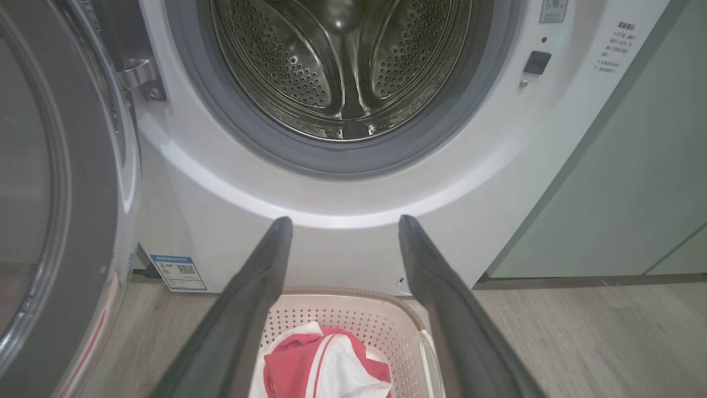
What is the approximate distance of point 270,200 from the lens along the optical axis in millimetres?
404

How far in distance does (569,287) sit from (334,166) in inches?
28.92

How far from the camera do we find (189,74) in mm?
281

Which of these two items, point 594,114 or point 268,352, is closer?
point 594,114

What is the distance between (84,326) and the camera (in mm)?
164

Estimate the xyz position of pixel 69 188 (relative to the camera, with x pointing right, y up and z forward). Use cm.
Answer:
(-20.4, 1.6, 18.6)

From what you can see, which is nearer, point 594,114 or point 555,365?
point 594,114

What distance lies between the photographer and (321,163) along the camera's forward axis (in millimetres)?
369

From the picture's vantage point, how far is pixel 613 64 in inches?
10.79

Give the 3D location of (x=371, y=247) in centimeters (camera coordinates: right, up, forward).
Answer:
(3.1, -6.4, 46.4)

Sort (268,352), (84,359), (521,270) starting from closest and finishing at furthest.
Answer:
(84,359), (268,352), (521,270)

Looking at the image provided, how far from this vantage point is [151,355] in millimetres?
485

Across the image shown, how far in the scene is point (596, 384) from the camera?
51.8 cm

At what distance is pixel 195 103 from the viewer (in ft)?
1.00

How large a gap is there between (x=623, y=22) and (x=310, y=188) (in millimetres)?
390

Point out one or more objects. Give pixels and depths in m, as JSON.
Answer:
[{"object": "washing machine door", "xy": [56, 193], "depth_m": 0.188}]

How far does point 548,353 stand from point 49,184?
31.73 inches

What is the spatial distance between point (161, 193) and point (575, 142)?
552 mm
